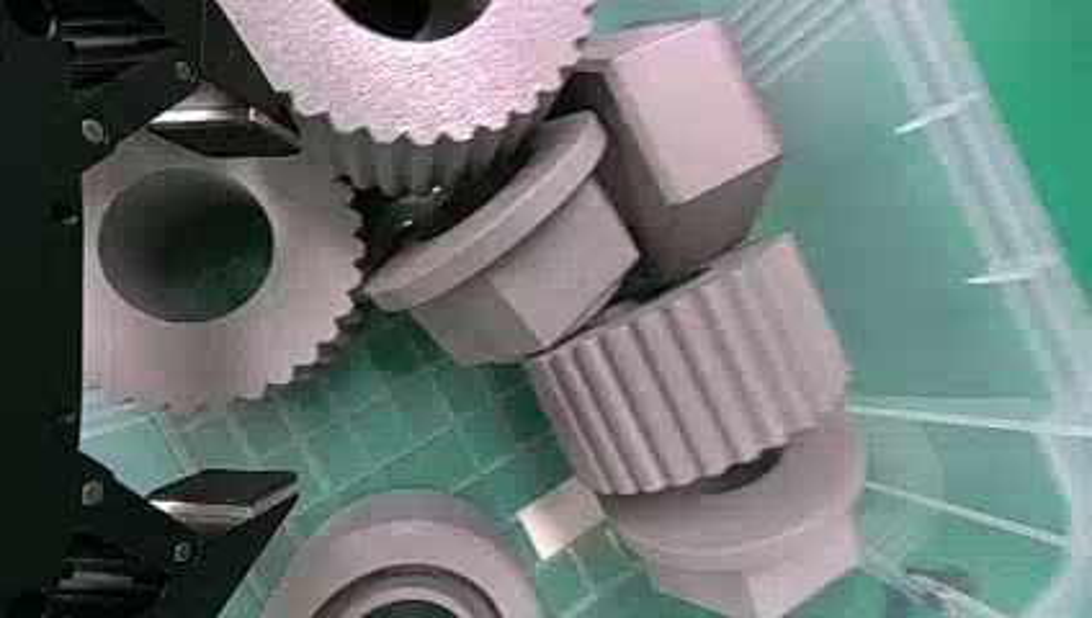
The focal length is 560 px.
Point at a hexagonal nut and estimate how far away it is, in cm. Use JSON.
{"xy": [513, 310], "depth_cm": 16.9}
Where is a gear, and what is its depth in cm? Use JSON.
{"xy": [178, 330], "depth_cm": 16.3}
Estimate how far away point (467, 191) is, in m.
0.198
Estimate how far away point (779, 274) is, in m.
0.166
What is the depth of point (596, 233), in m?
0.180
